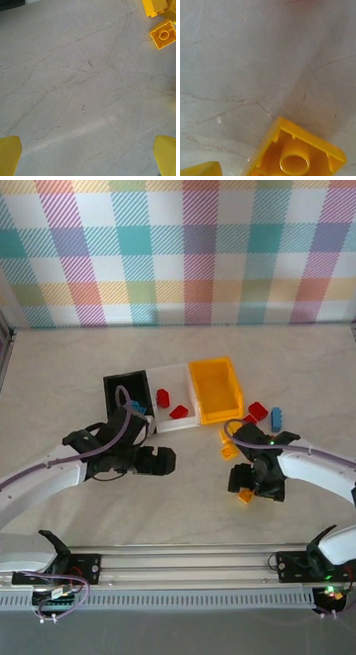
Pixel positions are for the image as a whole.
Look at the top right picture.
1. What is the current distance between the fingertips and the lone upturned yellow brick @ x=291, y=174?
Distance from the fingertips to the lone upturned yellow brick @ x=291, y=174: 16 millimeters.
